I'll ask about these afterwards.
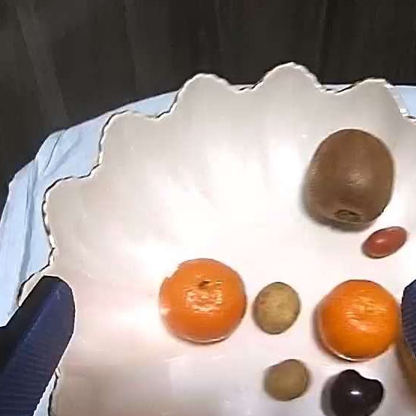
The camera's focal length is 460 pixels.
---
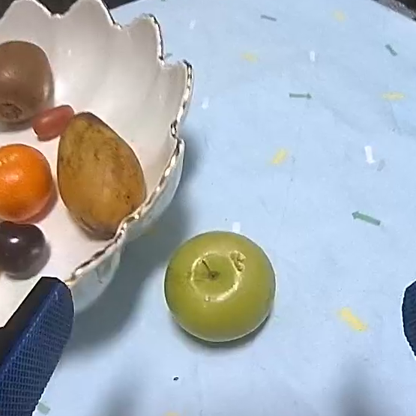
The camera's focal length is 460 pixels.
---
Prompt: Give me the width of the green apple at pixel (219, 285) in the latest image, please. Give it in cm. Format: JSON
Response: {"estimate_cm": 4.7}

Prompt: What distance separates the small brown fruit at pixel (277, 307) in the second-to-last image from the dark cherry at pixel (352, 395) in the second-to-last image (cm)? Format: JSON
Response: {"estimate_cm": 6.3}

